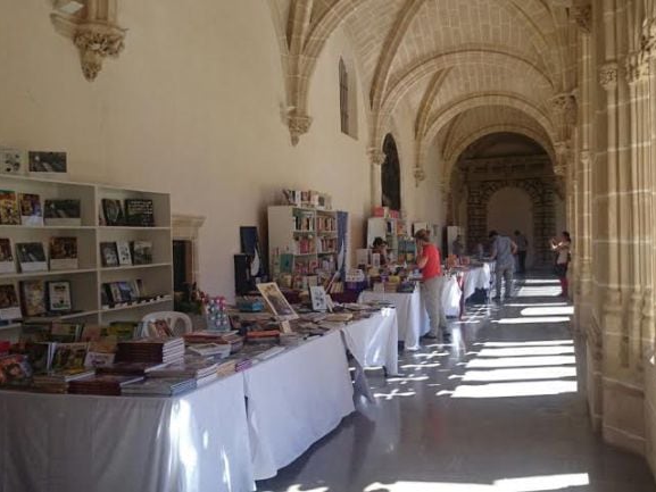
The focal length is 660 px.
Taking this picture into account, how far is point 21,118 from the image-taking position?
5.00 meters

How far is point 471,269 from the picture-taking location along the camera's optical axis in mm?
13301

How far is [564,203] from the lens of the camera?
27.0m

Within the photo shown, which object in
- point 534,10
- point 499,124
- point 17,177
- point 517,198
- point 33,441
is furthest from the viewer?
point 517,198

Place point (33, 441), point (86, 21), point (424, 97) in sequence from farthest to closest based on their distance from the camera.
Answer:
point (424, 97) → point (86, 21) → point (33, 441)

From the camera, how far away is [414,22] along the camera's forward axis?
528 inches

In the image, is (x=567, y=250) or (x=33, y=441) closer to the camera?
(x=33, y=441)

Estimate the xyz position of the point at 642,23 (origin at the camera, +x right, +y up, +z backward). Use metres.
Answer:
(2.01, 1.43, -4.11)

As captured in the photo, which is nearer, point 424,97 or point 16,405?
point 16,405

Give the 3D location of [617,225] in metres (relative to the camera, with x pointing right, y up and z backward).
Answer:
(2.20, 0.15, -4.88)

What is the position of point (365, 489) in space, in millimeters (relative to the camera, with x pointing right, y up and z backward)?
(220, -1417, -3830)

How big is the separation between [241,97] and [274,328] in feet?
14.8

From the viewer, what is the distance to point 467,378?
264 inches

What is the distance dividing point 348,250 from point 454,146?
12.1 m

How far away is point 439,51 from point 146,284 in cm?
1045

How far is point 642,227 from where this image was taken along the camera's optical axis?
15.3 feet

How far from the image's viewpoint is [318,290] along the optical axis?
20.8ft

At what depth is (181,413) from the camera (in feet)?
9.98

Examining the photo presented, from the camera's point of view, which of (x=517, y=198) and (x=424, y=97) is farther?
(x=517, y=198)

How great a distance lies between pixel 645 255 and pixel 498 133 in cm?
2385

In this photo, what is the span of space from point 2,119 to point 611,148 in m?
4.47

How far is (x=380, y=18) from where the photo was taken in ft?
42.3

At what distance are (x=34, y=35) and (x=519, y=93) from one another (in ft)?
49.9
